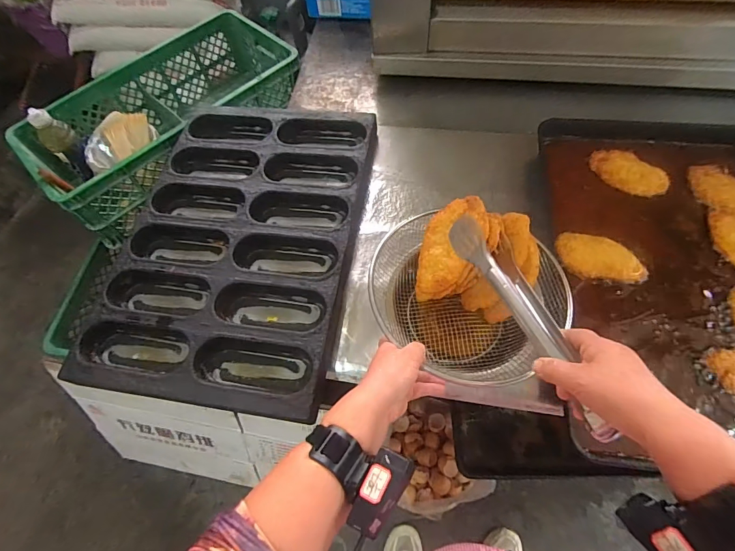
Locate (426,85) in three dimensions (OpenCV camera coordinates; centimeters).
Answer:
(14.5, -46.6, 97.8)

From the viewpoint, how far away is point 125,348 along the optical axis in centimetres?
67.5

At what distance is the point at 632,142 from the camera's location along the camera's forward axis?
29.62 inches

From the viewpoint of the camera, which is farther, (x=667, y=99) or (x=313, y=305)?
(x=667, y=99)

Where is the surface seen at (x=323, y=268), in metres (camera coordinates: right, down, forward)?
(-0.078, -0.013, 0.706)

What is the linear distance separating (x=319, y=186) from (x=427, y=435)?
0.659 m

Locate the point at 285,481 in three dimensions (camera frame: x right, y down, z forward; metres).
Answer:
(-0.070, 0.176, 0.341)

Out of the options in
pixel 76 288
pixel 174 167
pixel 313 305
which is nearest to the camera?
pixel 313 305

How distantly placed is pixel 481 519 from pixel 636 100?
44.89 inches

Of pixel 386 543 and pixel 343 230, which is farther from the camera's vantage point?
pixel 386 543

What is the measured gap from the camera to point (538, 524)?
113.3 cm

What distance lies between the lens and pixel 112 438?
1.204 meters

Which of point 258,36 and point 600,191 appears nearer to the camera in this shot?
point 600,191

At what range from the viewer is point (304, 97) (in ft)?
3.191

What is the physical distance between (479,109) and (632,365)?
0.835 metres

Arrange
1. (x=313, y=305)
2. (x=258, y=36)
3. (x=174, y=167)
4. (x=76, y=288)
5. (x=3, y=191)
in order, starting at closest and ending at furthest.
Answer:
(x=313, y=305) < (x=174, y=167) < (x=76, y=288) < (x=258, y=36) < (x=3, y=191)

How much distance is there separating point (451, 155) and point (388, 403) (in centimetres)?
56.1

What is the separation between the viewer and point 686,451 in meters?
0.286

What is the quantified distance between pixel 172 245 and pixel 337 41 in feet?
2.375

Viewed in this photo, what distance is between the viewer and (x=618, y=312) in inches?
24.48

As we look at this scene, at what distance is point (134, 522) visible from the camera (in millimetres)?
1212

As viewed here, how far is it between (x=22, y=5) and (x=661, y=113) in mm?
2629

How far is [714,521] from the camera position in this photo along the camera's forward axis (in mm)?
272
